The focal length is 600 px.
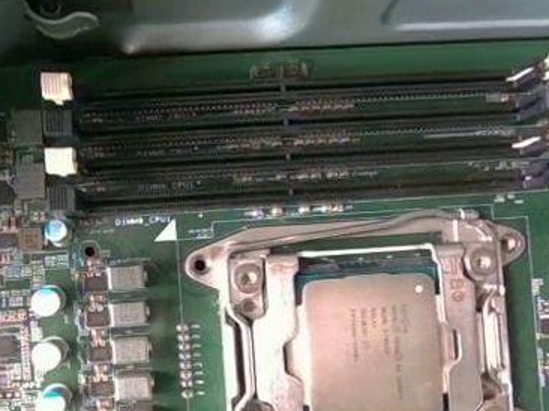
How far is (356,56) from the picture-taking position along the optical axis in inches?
7.38

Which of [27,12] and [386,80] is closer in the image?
[27,12]

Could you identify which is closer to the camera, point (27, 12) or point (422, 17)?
point (27, 12)

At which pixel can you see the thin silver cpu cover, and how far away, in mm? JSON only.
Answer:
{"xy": [474, 332], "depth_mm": 177}

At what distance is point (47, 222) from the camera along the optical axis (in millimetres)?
160

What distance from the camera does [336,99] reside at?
0.603ft

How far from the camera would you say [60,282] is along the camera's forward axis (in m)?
0.166

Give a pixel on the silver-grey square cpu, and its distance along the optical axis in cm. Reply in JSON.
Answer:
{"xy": [368, 350], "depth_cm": 16.9}

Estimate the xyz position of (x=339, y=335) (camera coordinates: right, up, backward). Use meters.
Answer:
(0.018, -0.037, -0.169)

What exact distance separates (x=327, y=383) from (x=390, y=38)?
105mm

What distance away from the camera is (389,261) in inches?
7.00

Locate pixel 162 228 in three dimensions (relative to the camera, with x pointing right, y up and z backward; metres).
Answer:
(-0.033, -0.007, -0.173)

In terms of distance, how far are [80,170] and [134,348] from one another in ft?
0.170

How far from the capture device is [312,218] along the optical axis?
18.0 centimetres

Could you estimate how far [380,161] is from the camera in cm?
18.3

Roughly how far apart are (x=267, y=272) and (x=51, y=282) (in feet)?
0.206

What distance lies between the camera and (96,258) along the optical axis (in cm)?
16.9

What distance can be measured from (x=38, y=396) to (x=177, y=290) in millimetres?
51
